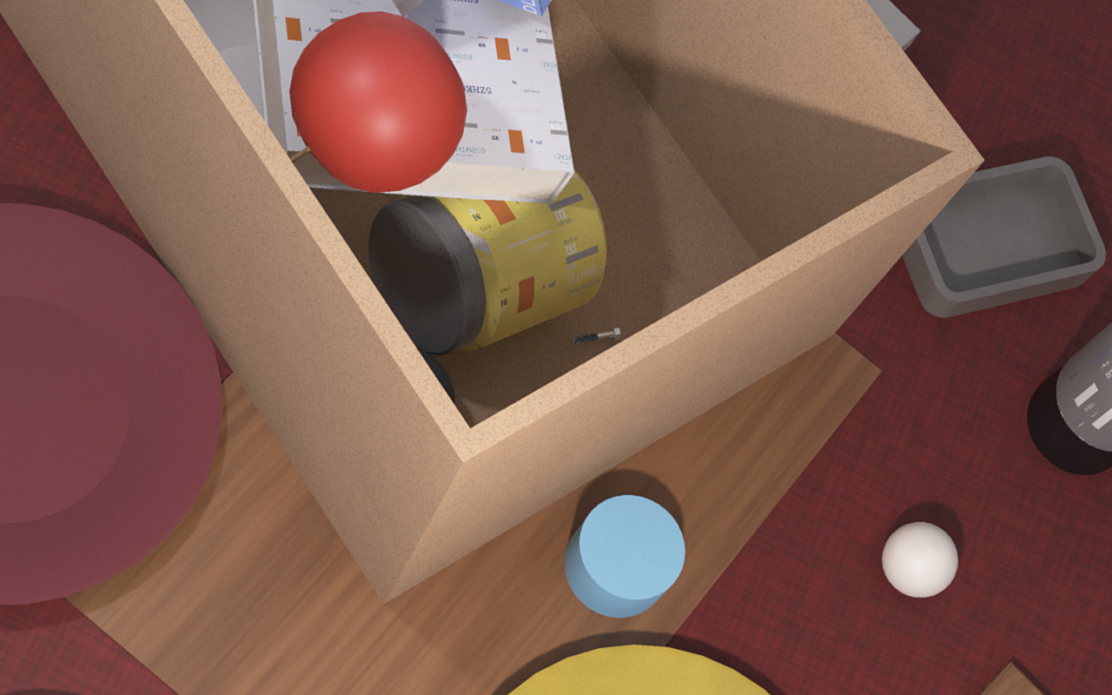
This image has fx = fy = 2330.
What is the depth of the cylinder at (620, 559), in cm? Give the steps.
Physical span ≈ 6.4 cm
Opposite edges: (580, 600), (667, 512)
Apparent span = sqrt((667 - 580)^2 + (600 - 512)^2) = 124 px
Distance = focal length * physical span / apparent span = 2330 * 6.4 / 124 = 120.3 cm
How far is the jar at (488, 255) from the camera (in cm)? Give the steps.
Physical span ≈ 7.2 cm
Opposite edges: (480, 200), (501, 339)
Apparent span = sqrt((501 - 480)^2 + (339 - 200)^2) = 141 px
Distance = focal length * physical span / apparent span = 2330 * 7.2 / 141 = 119.0 cm
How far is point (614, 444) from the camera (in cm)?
117.6
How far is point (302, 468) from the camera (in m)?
1.188
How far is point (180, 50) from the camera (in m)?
1.036
